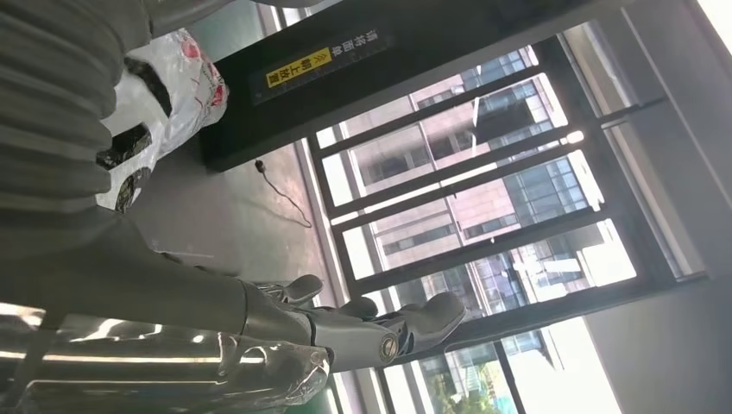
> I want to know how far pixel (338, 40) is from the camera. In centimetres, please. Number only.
45.7
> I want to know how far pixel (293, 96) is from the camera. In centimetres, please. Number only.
46.8
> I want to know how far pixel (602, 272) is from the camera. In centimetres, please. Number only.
209.9
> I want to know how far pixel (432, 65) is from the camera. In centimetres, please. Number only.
41.1
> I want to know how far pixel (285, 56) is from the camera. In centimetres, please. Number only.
47.9
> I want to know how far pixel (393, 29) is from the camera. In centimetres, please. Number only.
43.3
